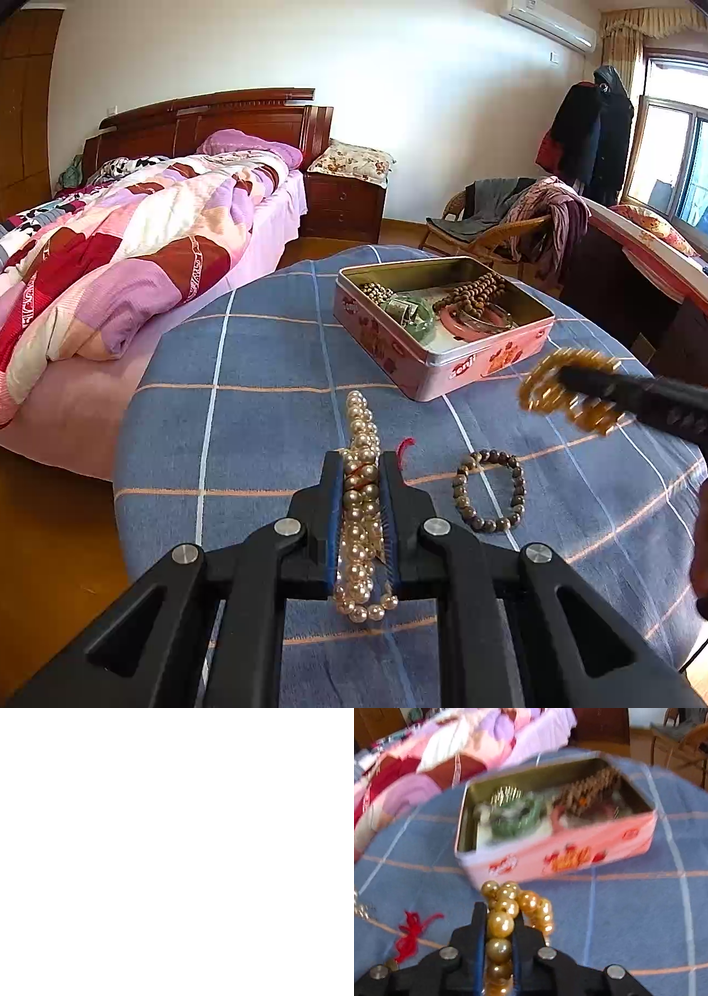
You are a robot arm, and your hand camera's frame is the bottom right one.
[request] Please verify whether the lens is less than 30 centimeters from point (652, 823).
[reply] yep
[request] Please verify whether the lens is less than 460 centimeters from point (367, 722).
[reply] yep
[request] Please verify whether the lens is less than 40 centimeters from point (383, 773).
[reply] nope
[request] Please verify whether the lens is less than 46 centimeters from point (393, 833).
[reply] yep
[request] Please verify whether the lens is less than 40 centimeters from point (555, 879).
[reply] yep
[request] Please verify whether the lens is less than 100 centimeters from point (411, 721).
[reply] nope
